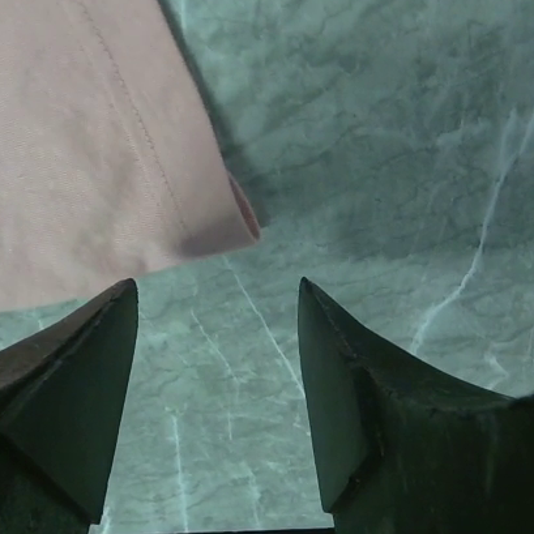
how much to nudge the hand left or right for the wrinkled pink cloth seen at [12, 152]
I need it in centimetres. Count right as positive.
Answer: -6.6
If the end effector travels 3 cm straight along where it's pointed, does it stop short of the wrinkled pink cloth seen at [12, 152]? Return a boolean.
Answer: true
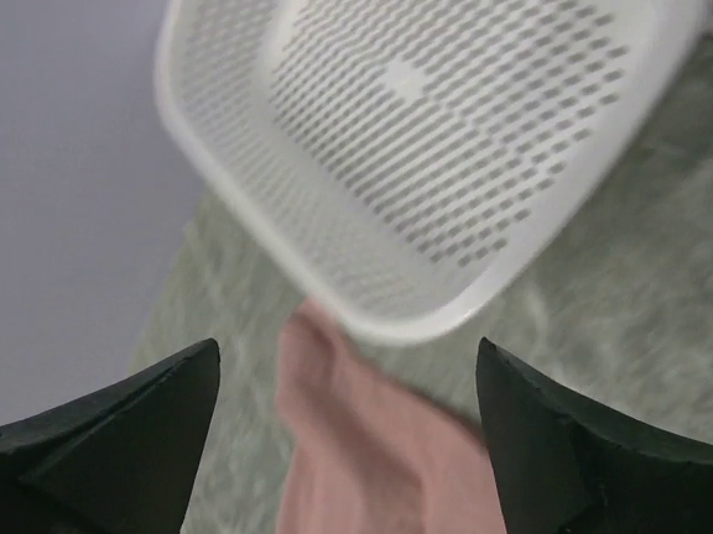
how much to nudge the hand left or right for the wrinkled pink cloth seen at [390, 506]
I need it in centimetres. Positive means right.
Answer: +2.4
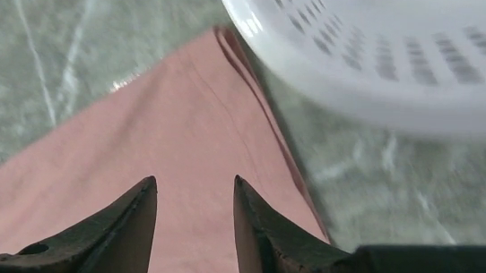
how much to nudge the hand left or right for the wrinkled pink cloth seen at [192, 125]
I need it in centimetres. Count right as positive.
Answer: -0.5
